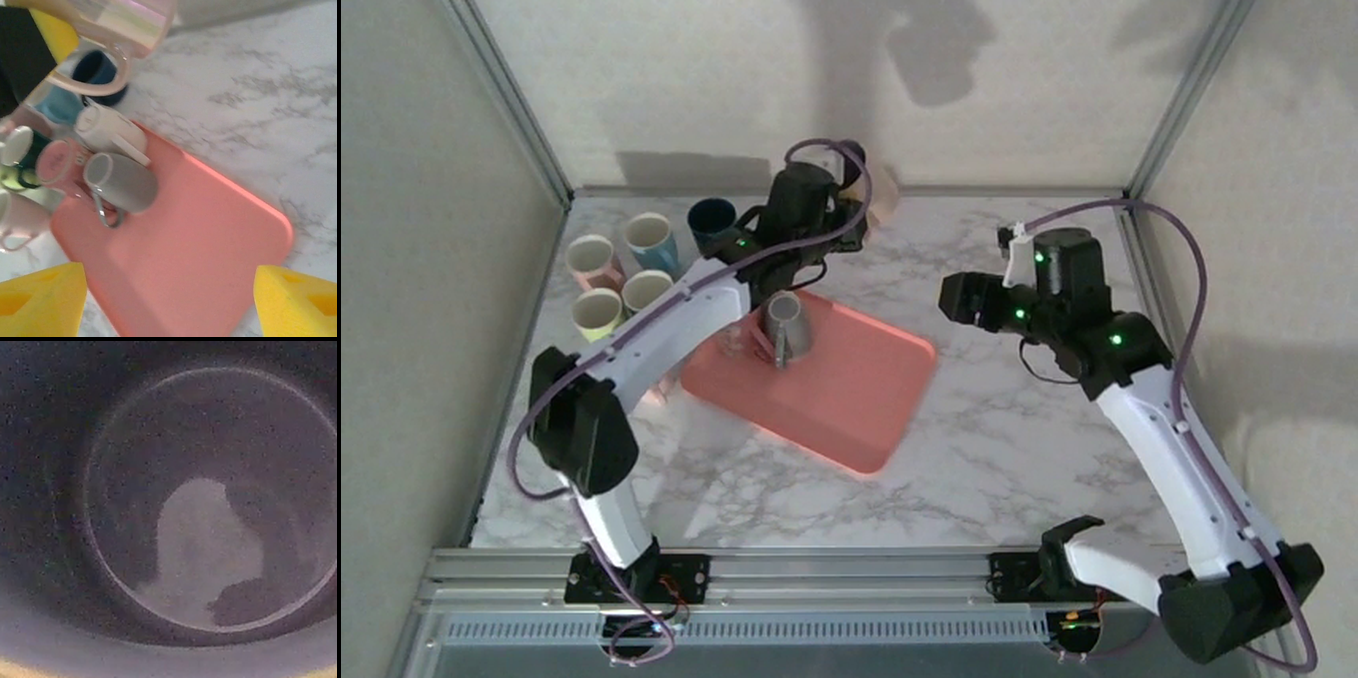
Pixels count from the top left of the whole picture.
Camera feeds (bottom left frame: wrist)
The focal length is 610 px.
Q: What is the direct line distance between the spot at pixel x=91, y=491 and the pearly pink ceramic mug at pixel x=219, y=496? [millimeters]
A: 30
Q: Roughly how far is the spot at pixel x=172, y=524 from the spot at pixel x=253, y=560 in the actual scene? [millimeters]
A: 21
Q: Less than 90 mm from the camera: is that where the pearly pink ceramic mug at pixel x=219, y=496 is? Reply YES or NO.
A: NO
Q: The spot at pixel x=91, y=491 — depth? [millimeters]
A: 145
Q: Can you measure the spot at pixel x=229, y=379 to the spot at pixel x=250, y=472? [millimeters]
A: 23
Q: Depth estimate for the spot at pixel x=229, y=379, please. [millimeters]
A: 147
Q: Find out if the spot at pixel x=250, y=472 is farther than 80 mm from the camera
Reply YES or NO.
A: YES
